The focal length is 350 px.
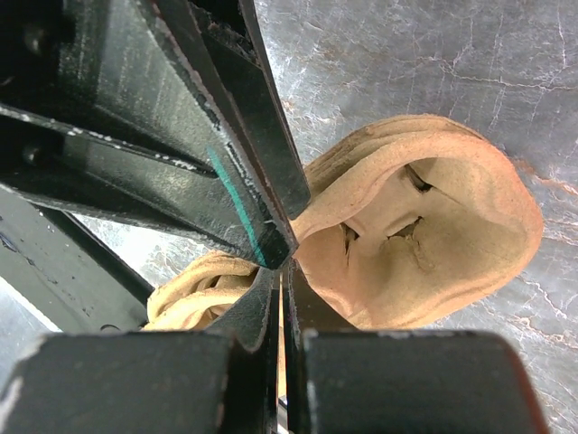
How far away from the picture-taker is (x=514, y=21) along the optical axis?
0.189m

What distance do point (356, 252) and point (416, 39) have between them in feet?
0.427

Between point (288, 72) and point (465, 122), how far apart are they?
4.53 inches

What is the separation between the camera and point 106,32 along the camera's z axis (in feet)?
0.245

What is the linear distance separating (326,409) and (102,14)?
0.274 ft

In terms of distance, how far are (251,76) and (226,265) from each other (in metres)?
0.100

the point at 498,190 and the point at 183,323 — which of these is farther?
the point at 183,323

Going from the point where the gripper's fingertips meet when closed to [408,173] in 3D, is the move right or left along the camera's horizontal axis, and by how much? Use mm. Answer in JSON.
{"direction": "right", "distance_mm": 59}

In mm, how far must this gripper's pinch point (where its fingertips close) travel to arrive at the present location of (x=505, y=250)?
98

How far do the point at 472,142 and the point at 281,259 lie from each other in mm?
78

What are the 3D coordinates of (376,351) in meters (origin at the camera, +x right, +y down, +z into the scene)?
(0.008, 0.013, 0.033)

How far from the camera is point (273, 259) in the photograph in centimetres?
10.8

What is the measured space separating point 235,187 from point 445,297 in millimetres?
124

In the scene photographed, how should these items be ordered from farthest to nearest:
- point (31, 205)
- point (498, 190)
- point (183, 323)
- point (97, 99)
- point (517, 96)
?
point (31, 205) > point (517, 96) > point (183, 323) > point (498, 190) > point (97, 99)

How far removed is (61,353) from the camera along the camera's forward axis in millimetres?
33

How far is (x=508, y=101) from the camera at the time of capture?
0.661 ft

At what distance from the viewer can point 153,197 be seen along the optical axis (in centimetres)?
10.0

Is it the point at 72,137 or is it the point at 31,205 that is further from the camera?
the point at 31,205

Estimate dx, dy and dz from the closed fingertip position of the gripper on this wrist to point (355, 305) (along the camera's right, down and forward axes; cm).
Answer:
(3.5, 2.2, 2.4)

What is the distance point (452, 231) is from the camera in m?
0.169

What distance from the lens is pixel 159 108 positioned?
0.273ft

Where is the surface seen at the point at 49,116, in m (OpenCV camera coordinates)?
(-0.053, -0.023, 0.078)

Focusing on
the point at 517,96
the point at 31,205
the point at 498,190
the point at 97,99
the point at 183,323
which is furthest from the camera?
the point at 31,205

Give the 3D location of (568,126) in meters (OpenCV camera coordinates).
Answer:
(0.158, -0.052, 0.197)

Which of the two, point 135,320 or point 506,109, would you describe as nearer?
point 506,109

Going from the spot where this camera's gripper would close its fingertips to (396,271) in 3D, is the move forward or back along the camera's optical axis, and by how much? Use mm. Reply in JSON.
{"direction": "forward", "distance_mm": 32}

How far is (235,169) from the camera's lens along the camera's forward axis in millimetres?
90
